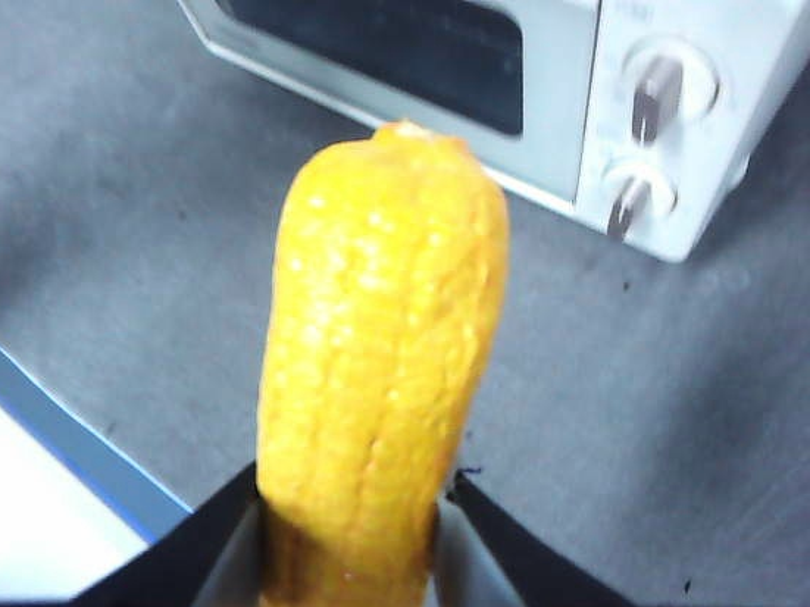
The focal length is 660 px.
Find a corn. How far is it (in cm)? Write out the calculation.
Position in the image: (378, 396)
Edge pixels: (259, 406), (462, 429)
Span in pixels = √((462 - 259)² + (429 - 406)²) = 204 px
Real span ≈ 3.3 cm
Depth = focal length · real span / span in pixels = 660 · 3.3 / 204 = 10.7 cm
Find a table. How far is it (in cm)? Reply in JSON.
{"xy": [91, 178], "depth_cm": 51.6}
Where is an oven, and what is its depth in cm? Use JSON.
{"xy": [560, 88], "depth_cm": 29.8}
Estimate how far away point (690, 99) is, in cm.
25.3
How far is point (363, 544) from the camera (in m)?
0.11
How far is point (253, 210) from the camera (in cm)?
47.2
